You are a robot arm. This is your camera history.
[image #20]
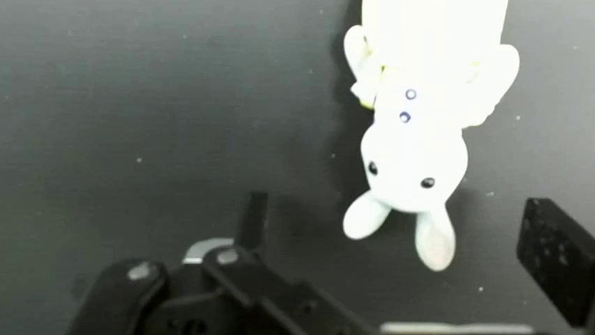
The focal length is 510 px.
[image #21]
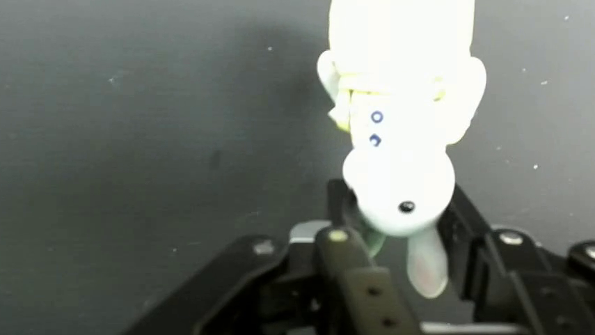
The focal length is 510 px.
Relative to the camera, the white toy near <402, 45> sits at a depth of 5.6 inches.
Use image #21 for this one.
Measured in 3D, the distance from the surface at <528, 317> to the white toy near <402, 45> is 3.2 inches.
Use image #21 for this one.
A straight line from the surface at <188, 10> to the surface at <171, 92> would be 1.4 inches long.
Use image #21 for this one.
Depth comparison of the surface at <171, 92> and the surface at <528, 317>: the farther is the surface at <171, 92>.
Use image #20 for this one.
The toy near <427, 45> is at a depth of 5.7 inches.
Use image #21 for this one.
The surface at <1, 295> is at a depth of 9.1 inches.
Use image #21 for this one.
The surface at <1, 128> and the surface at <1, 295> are 3.0 inches apart.
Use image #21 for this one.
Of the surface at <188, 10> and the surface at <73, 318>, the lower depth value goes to the surface at <188, 10>.
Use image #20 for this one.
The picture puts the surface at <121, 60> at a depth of 6.4 inches.
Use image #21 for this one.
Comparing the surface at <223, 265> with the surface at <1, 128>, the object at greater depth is the surface at <1, 128>.
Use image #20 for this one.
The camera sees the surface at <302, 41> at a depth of 6.5 inches.
